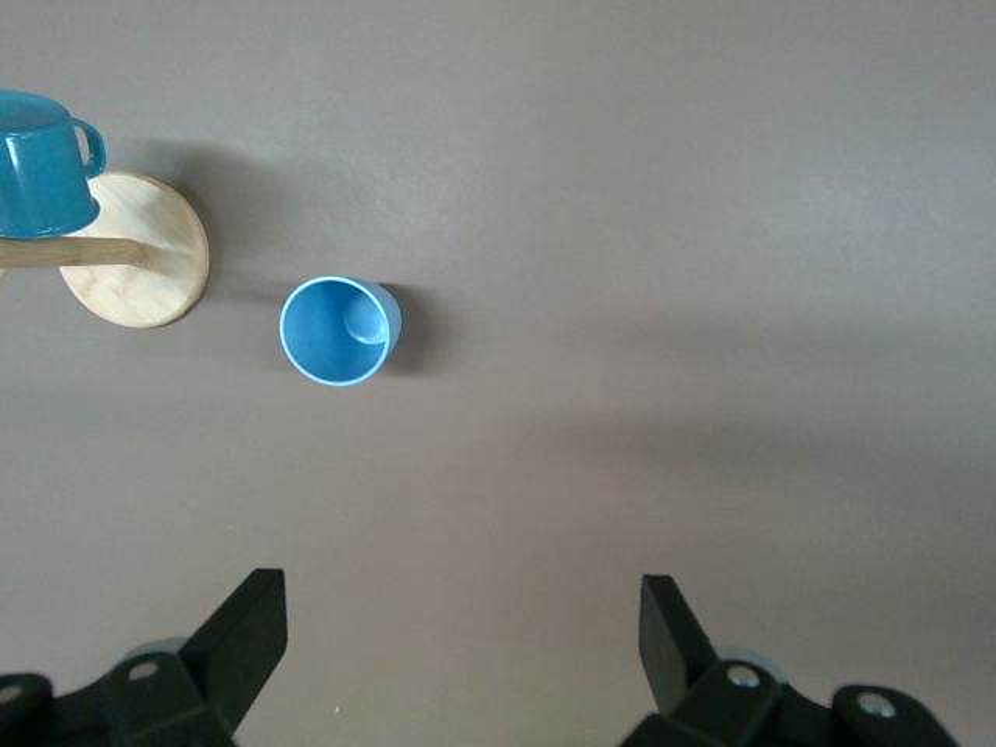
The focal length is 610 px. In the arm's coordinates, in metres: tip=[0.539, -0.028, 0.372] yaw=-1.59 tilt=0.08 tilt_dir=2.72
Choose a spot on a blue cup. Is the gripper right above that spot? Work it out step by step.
Blue cup: pixel (47, 201)
Going straight down, the gripper lands at: (505, 380)
Offset right in the picture ≈ -0.289 m
Offset up in the picture ≈ 0.143 m
Picture right, in the arm's axes = (cos(yaw), sin(yaw)) = (cos(-1.59), sin(-1.59)) = (-0.019, -1.000)
Picture up, in the arm's axes = (-sin(yaw), cos(yaw)) = (1.000, -0.019)
Move = offset right * picture right + offset up * picture up = -0.289 * (-0.019, -1.000) + 0.143 * (1.000, -0.019) = (0.148, 0.286) m
New position = tip + move = (0.539, -0.028) + (0.148, 0.286) = (0.687, 0.258) m
Length of the move = sqrt(0.148^2 + 0.286^2) = 0.322 m
Lined up (within 0.02 m)? 0.322 >= 0.02, so no
